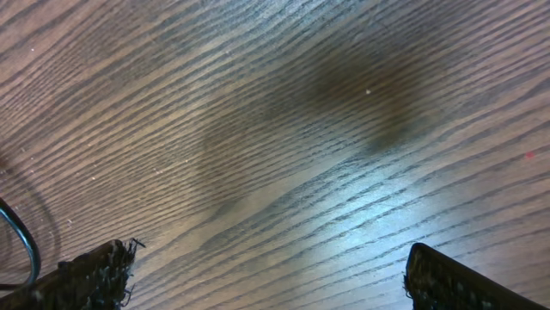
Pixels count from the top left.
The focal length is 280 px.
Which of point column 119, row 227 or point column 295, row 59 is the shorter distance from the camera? point column 295, row 59
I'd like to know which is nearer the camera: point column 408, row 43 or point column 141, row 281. point column 408, row 43
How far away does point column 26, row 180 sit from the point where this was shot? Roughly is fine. about 17cm
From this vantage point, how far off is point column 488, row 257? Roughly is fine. about 14cm
